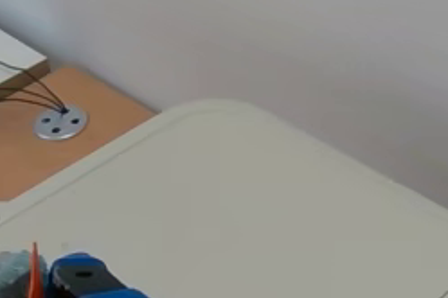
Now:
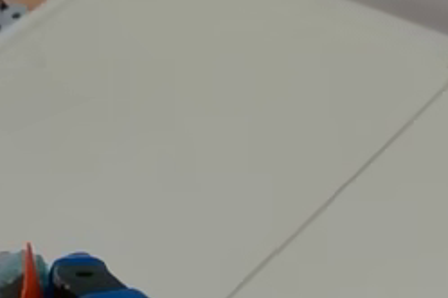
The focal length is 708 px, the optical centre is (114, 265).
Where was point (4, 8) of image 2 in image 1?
[64, 112]
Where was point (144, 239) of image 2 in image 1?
out of view
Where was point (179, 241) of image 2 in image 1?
out of view
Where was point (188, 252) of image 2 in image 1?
out of view
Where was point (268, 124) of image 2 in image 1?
[311, 286]
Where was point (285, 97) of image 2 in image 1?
[327, 262]
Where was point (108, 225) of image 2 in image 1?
out of view
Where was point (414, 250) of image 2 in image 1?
out of view
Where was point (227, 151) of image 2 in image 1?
out of view
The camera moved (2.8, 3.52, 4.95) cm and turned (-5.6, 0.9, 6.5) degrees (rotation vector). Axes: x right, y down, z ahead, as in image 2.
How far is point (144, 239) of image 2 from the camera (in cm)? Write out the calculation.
Same point in image 1: out of view, so can't triangulate
Depth by eye ≈ 36.5 cm
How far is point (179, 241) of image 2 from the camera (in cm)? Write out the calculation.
Same point in image 1: out of view, so can't triangulate
Depth by eye ≈ 36.0 cm
